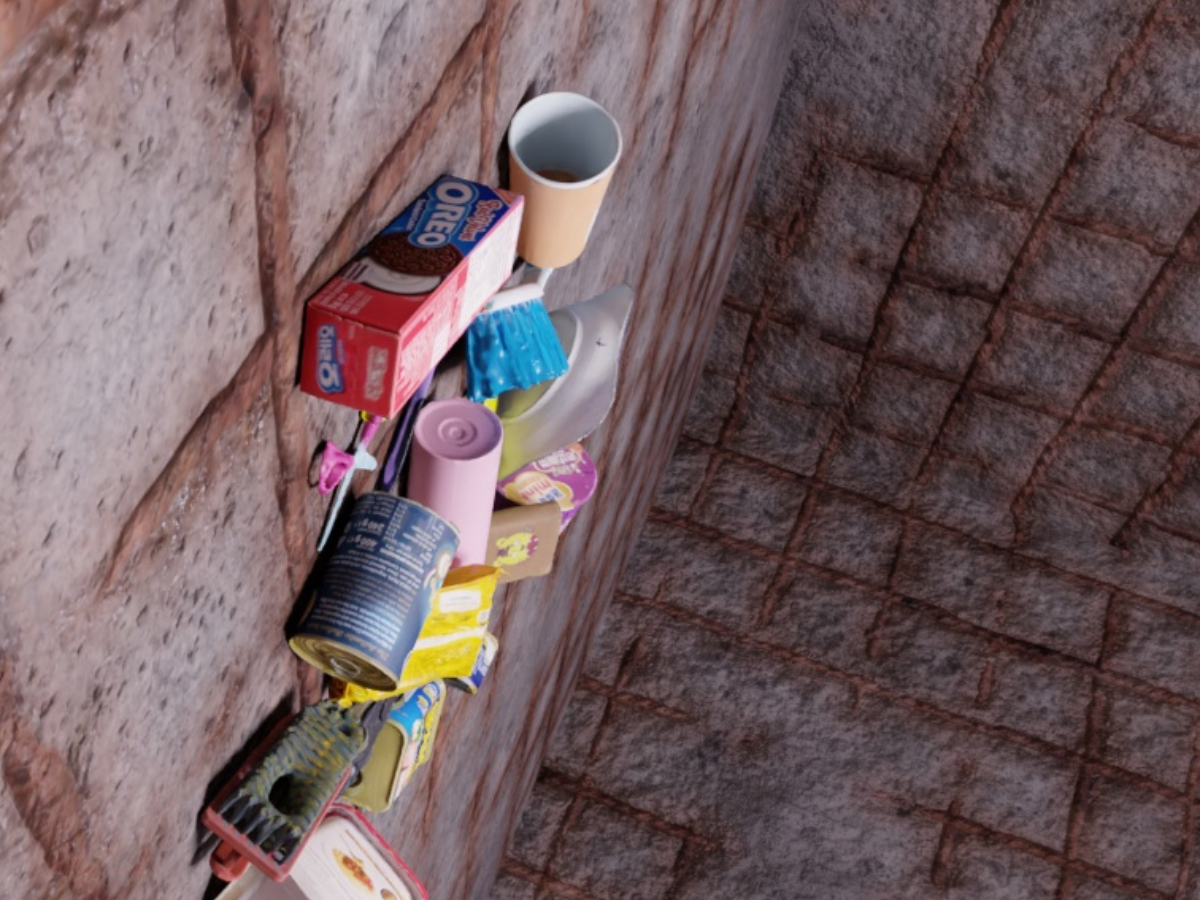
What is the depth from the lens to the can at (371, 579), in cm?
94.0
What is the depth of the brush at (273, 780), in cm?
93.2
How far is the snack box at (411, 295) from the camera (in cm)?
82.6
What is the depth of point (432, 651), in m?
1.041
